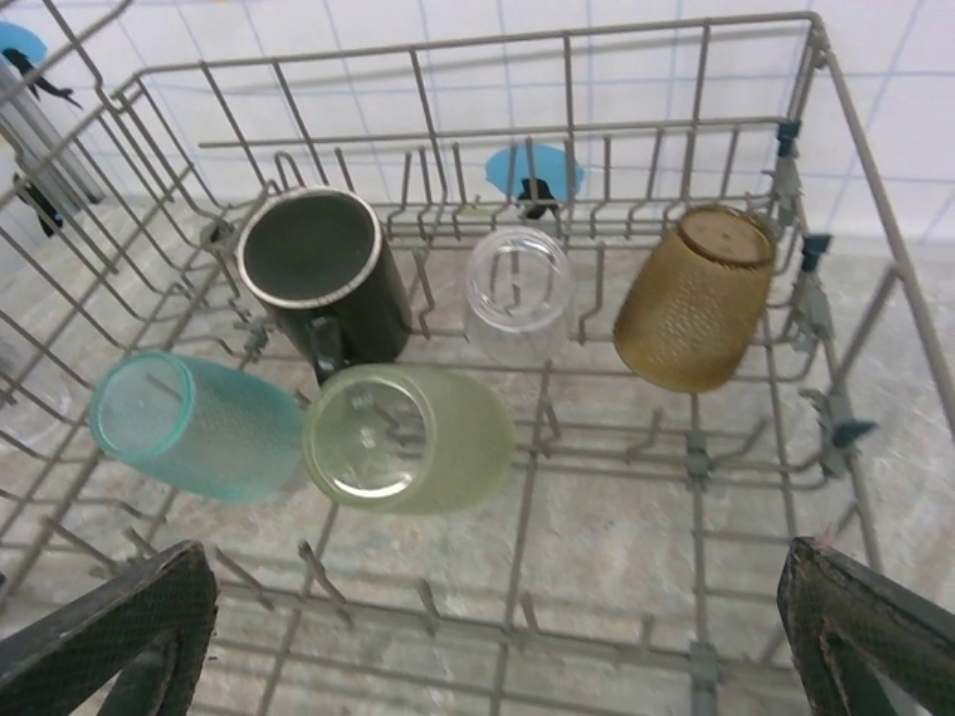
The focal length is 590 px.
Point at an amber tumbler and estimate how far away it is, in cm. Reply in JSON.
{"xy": [699, 296], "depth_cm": 27.7}
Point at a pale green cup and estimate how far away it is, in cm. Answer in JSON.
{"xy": [411, 440], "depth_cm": 23.1}
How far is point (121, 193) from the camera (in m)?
0.70
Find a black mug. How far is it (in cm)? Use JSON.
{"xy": [321, 269], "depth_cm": 31.2}
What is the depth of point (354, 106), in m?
0.52
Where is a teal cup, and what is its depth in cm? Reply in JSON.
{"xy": [187, 425], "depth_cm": 27.2}
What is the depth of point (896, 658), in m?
0.07
